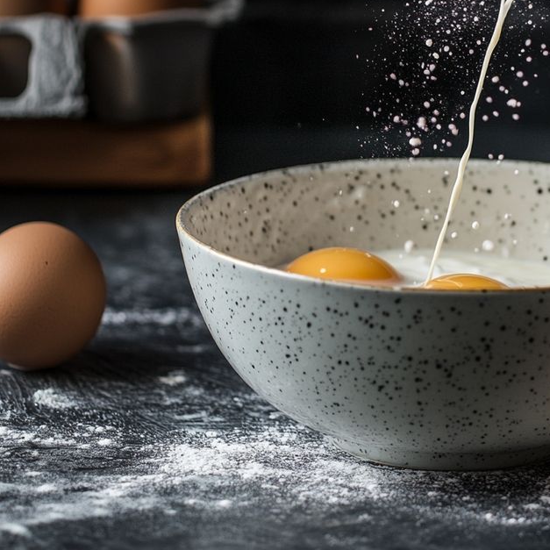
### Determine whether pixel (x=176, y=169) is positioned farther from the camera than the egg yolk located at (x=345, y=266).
yes

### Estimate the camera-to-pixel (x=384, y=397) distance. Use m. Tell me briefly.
The depth of pixel (x=384, y=397) is 0.534 m.

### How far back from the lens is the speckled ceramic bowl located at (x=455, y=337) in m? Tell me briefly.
The z-distance from the camera to the speckled ceramic bowl located at (x=455, y=337) is 0.523 m.

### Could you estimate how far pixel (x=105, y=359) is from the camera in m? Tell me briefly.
Along the camera's viewing axis, pixel (x=105, y=359) is 0.668 m out.

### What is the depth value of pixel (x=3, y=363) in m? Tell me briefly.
The range from the camera to pixel (x=3, y=363) is 0.659 m.

